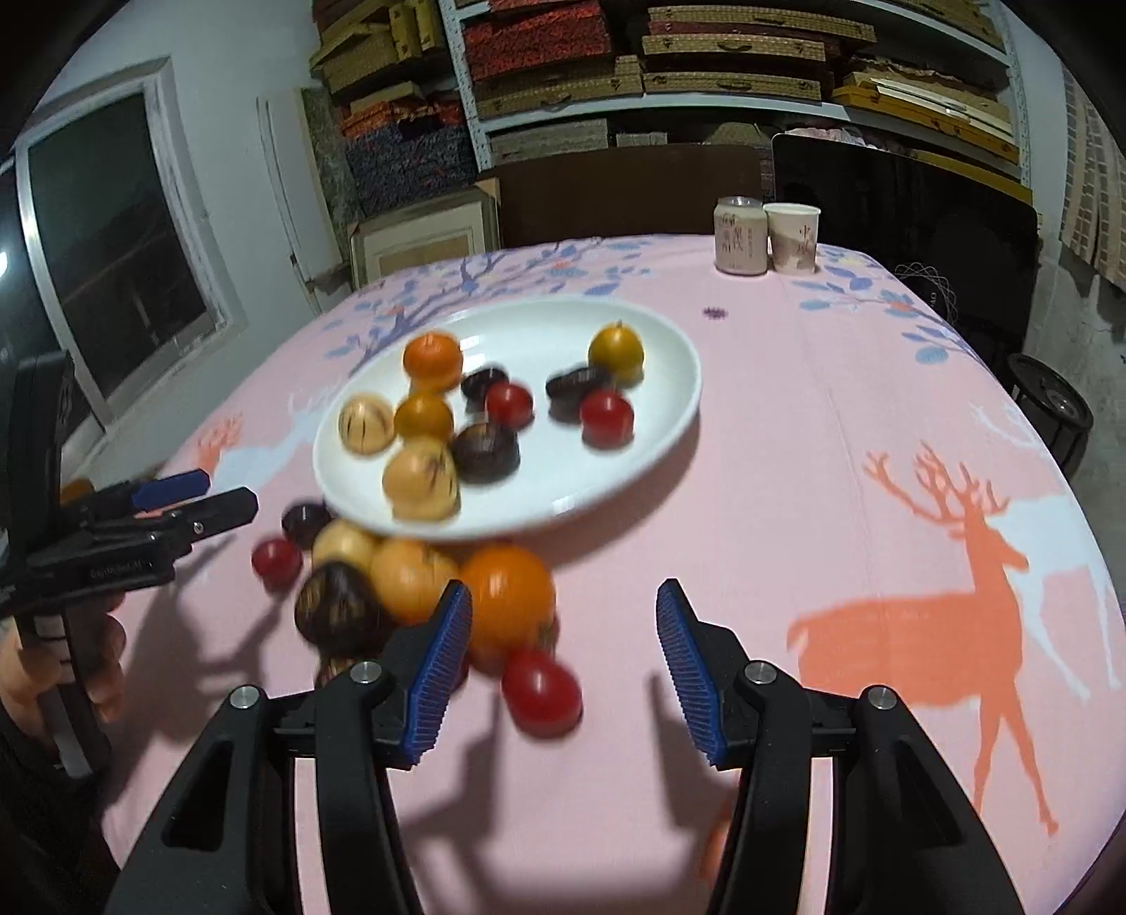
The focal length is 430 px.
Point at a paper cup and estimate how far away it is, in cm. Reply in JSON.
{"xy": [792, 226], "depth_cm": 38.8}
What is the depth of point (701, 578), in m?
0.18
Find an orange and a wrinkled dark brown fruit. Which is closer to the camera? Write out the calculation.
Orange: at (510, 585), depth: about 15.2 cm
Wrinkled dark brown fruit: at (486, 452), depth: about 23.0 cm
Depths: 15.2 < 23.0
Answer: orange
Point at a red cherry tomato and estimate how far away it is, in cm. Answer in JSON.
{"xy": [541, 690], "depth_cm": 13.5}
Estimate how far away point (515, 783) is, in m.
0.13
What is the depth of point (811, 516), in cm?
19.4
